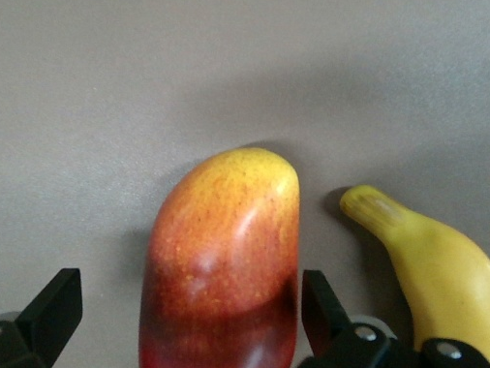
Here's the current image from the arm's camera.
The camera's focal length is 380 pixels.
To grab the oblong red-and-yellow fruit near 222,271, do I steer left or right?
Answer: right
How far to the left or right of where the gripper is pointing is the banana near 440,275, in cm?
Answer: 10.1 centimetres right
